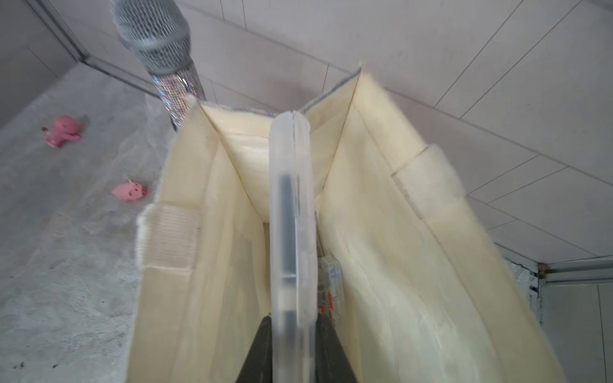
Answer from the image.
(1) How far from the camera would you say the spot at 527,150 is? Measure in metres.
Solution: Around 0.289 m
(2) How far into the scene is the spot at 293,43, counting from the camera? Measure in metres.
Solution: Around 0.306 m
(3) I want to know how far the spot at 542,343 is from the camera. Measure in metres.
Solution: Around 0.116 m
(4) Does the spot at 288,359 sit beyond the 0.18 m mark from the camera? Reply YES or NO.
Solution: NO
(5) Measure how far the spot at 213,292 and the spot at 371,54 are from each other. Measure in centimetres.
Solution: Around 31.1 cm
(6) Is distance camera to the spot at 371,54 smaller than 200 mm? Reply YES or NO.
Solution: NO
